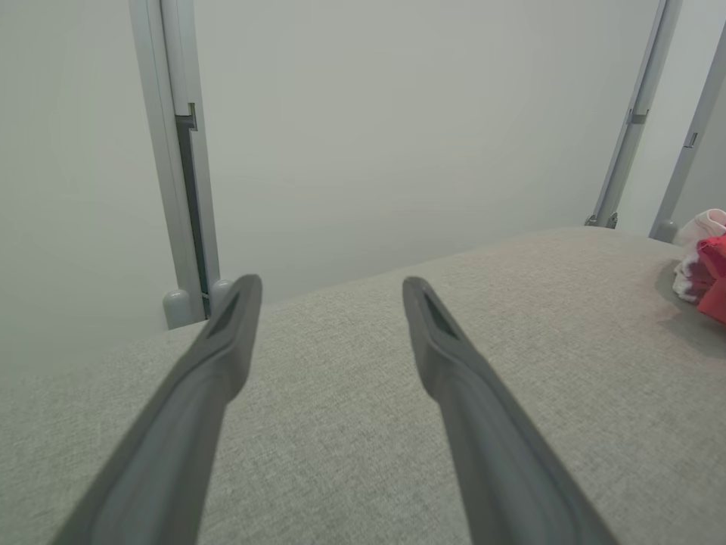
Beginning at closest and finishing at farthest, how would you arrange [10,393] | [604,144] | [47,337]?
[10,393], [47,337], [604,144]

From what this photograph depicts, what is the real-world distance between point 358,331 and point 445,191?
541 mm

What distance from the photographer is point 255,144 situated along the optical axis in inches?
20.22

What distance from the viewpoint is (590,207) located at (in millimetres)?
1067

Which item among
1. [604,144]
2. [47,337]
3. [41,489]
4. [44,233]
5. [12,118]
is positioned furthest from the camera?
[604,144]

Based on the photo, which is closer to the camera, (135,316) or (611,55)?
(135,316)

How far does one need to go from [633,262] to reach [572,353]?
228 millimetres

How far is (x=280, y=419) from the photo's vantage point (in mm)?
196

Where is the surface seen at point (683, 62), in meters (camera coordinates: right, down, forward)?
(0.776, -0.508, 0.884)

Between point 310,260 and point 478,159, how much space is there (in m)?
0.40

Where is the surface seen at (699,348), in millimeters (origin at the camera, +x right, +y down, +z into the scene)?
(238, 54, 268)

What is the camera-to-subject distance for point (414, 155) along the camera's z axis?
0.67m

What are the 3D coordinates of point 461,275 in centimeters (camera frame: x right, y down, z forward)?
(9.6, 0.3, 37.0)

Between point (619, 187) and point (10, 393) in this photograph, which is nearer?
point (10, 393)

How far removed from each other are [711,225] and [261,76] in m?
0.50

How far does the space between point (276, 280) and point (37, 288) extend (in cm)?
32.8

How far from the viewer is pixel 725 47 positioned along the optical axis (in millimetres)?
807

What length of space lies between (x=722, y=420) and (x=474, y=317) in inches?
5.91

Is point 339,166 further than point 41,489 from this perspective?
Yes

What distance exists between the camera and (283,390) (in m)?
0.22

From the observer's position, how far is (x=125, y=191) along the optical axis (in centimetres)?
45.3

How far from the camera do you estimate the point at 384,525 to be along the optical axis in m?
0.15

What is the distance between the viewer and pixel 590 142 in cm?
93.2
